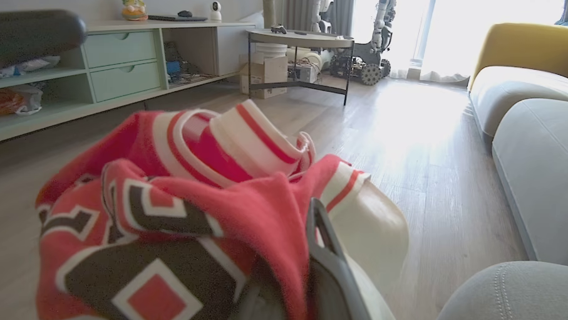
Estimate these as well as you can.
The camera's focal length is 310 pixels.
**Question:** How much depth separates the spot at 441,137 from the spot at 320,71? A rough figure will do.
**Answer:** ~1.7 m.

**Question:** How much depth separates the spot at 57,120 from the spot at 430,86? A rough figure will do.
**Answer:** ~1.9 m.

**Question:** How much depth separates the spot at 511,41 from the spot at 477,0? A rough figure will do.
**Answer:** ~0.9 m.

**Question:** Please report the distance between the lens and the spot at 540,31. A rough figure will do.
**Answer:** ~2.2 m.

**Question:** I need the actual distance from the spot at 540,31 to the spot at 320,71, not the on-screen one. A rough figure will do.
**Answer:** ~2.0 m.

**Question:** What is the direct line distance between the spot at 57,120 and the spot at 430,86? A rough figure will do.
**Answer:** ~3.2 m.

